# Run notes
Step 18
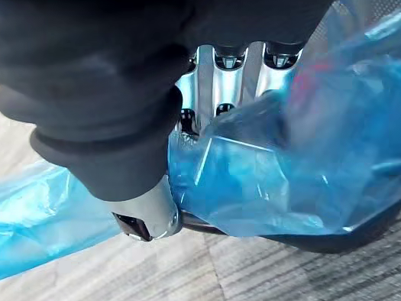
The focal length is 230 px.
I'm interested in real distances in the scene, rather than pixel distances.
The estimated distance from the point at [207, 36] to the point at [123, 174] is 53 mm.
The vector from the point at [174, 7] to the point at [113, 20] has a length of 16 mm.
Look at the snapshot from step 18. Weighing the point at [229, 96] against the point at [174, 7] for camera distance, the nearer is the point at [174, 7].
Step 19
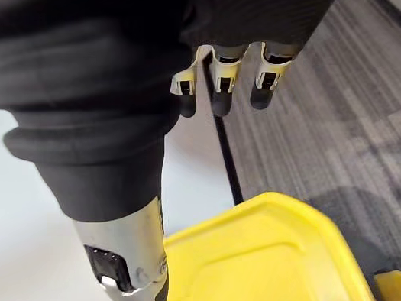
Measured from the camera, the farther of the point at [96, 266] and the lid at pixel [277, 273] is the lid at pixel [277, 273].
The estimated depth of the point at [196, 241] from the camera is 328 mm.
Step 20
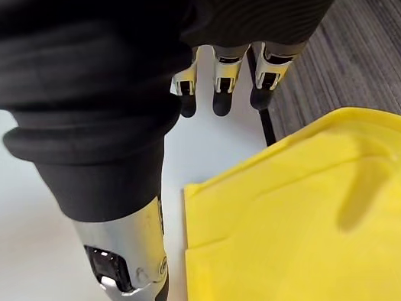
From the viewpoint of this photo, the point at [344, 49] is 677 mm away.
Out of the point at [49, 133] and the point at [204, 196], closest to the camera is the point at [49, 133].
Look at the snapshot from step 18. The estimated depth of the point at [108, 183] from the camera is 86 mm.
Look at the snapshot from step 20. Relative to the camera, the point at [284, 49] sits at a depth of 115 mm.
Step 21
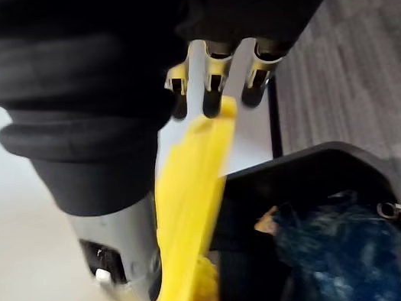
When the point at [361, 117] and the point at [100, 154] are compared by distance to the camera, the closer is the point at [100, 154].
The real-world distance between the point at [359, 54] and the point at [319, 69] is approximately 116 mm.
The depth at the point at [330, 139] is 667 mm.
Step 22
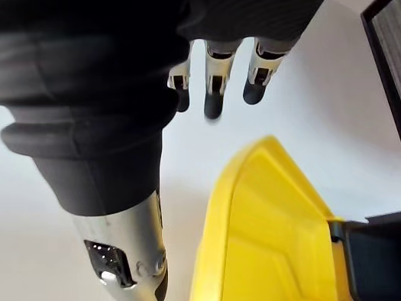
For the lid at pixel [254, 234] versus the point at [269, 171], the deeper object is the point at [269, 171].
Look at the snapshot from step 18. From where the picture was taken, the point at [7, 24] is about 39 mm away.
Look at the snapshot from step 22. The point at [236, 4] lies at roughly 66 mm from the camera.
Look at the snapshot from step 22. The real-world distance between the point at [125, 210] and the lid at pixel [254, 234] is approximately 115 mm.
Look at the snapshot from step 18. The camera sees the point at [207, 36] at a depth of 69 mm.
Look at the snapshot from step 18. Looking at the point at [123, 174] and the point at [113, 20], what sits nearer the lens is the point at [113, 20].
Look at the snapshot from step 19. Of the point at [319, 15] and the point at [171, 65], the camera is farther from the point at [319, 15].
